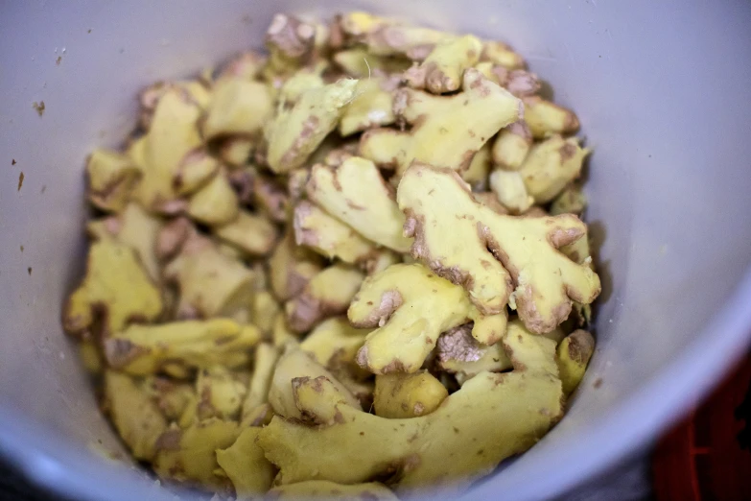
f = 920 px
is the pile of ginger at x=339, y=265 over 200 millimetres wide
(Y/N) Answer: Y.
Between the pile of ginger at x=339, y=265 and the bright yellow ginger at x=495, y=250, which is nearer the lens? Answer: bright yellow ginger
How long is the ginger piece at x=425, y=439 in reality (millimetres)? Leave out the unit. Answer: 127
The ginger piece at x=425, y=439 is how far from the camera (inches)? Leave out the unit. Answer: 15.5
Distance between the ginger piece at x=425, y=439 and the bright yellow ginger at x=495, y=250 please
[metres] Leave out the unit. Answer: 0.089
